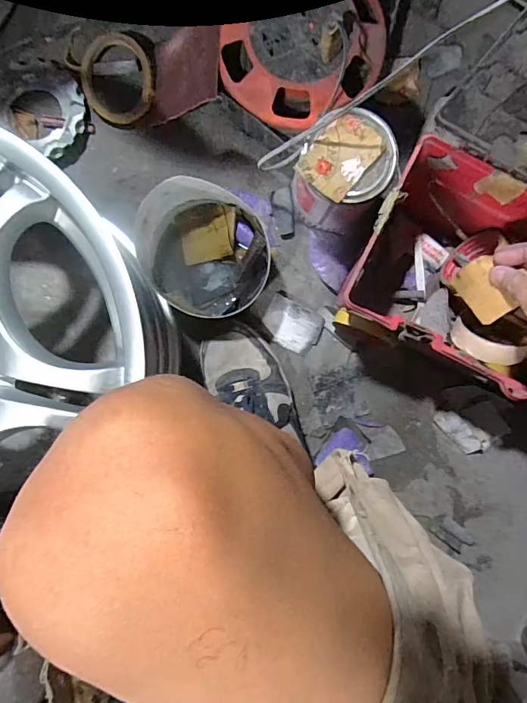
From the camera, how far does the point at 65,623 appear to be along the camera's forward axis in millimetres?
129

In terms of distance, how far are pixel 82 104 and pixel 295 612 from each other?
25.24 inches

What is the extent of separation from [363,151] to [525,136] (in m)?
0.157

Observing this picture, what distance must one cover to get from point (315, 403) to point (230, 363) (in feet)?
0.463

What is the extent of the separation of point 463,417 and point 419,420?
6.3 cm

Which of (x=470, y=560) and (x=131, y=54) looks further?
(x=470, y=560)

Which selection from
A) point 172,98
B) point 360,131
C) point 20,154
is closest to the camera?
point 20,154

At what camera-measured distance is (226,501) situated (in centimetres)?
14.5

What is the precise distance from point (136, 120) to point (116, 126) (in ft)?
0.094

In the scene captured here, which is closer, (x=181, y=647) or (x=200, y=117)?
(x=181, y=647)

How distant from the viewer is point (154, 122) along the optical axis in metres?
0.578

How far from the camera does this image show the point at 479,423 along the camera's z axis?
25.29 inches

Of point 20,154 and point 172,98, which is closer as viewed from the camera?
point 20,154

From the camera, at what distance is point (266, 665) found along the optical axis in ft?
0.498

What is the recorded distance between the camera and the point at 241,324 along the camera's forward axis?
0.575m

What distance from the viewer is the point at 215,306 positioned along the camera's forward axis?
571 mm

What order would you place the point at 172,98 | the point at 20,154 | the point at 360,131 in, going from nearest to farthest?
1. the point at 20,154
2. the point at 360,131
3. the point at 172,98

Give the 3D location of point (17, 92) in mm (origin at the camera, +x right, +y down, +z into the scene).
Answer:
(-326, -343, 580)

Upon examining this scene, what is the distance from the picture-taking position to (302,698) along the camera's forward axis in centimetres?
16.4

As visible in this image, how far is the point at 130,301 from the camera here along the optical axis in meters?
0.399

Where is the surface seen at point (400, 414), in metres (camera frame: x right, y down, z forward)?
(0.200, 0.092, 0.638)

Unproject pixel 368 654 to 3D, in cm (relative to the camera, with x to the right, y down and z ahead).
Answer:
(4.7, 13.4, 19.4)

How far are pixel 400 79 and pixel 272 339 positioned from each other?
39.2 cm
